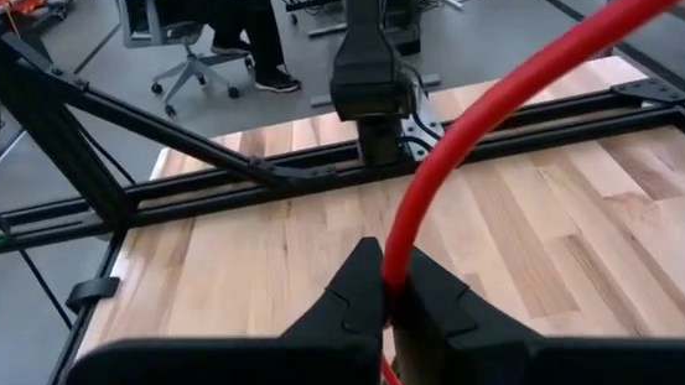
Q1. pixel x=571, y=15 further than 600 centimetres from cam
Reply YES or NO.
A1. NO

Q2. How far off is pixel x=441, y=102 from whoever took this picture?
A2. ~63.7 centimetres

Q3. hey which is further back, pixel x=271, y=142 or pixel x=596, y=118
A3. pixel x=271, y=142

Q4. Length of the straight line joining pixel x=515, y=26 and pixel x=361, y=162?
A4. ~249.6 centimetres

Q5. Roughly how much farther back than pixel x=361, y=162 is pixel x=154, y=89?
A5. ~222.4 centimetres

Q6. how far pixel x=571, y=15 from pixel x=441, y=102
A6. ~241.2 centimetres

